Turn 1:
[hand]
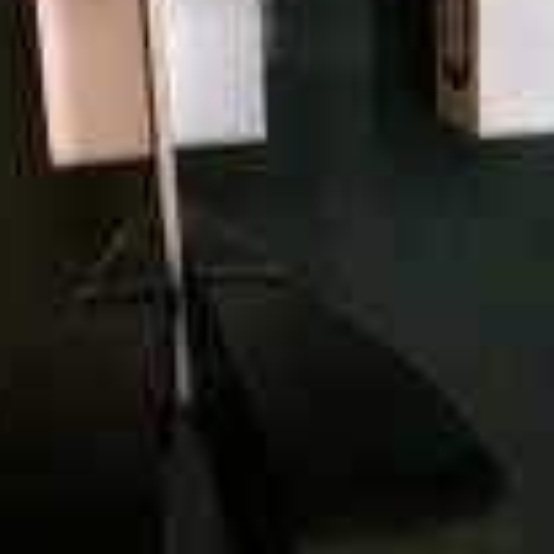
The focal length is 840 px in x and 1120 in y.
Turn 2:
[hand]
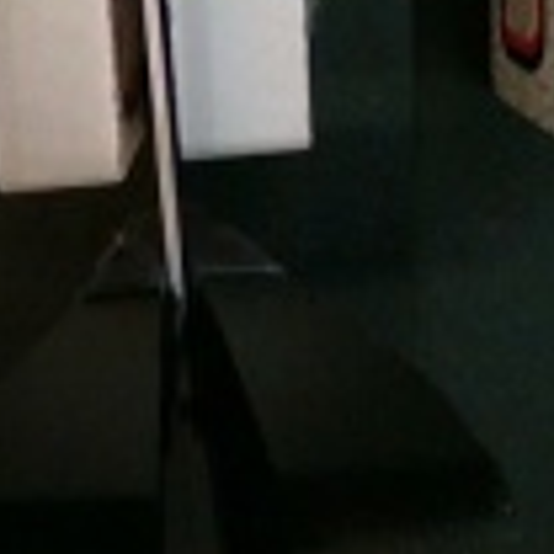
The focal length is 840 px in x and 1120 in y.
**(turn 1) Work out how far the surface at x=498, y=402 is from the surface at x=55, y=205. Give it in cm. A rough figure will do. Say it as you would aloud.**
twelve centimetres

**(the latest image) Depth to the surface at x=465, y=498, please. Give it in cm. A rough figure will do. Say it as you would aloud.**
eight centimetres

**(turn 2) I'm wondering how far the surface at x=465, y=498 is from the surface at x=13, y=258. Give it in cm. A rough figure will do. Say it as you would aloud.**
thirteen centimetres

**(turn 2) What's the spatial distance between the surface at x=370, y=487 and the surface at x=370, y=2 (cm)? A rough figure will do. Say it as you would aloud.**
eleven centimetres

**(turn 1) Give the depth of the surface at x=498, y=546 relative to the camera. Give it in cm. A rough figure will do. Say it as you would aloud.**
eight centimetres

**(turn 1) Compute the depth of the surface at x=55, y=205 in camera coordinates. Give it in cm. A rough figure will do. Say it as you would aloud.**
twenty-one centimetres

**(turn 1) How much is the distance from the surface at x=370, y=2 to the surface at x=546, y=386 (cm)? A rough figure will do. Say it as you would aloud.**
nine centimetres

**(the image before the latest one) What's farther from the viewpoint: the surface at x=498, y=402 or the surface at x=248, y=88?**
the surface at x=498, y=402

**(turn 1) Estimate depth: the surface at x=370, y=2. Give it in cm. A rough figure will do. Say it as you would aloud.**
twenty-one centimetres

